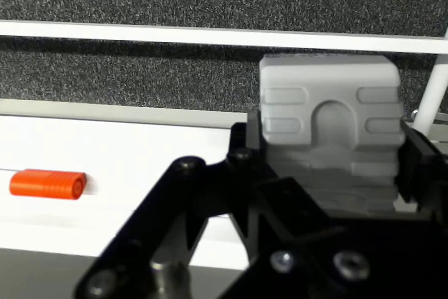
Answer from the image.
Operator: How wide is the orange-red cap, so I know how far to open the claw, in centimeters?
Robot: 1.7 cm
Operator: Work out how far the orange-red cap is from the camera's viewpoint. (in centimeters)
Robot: 21.6 cm
